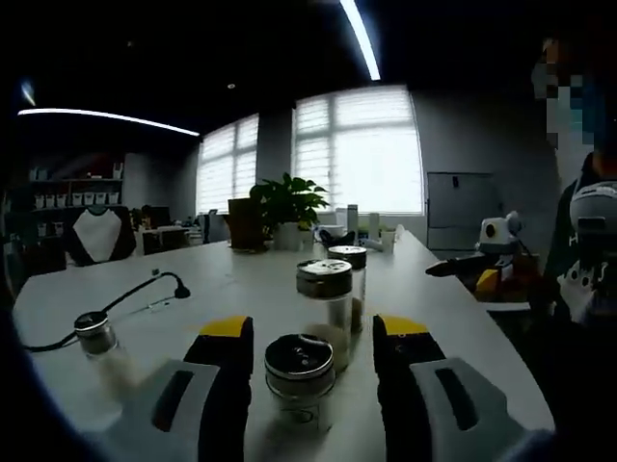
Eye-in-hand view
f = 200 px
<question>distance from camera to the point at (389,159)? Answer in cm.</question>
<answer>roughly 222.2 centimetres</answer>
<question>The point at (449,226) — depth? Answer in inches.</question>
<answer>roughly 69.5 inches</answer>
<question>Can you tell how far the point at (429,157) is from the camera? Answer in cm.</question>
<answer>roughly 201.4 centimetres</answer>
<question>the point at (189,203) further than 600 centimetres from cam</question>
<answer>no</answer>
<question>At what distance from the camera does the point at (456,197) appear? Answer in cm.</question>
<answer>roughly 170.9 centimetres</answer>
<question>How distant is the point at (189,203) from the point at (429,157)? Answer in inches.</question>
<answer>roughly 168.3 inches</answer>
